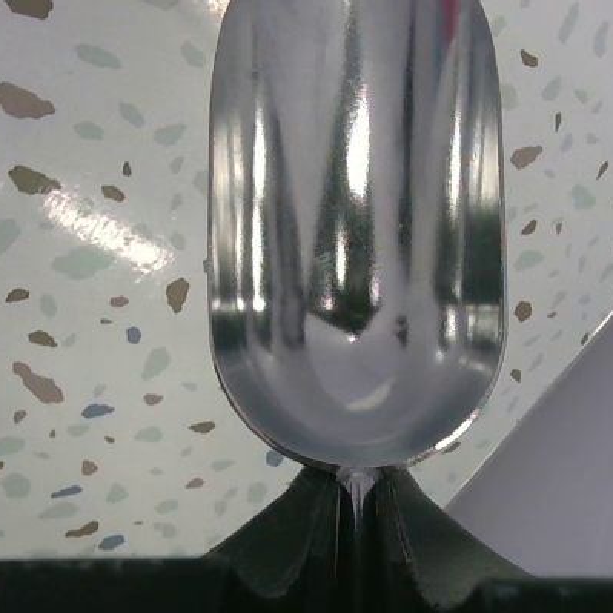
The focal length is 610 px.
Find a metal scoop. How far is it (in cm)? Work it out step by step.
Location: (355, 275)
Edge pixels: (209, 235), (503, 235)
Apparent size = 503 − 209 = 294 px
Actual size ≈ 5.7 cm
Depth = focal length × actual size ÷ apparent size = 610 × 5.7 ÷ 294 = 11.8 cm
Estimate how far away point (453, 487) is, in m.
0.519
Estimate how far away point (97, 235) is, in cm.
27.5
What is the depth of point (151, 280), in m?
0.298
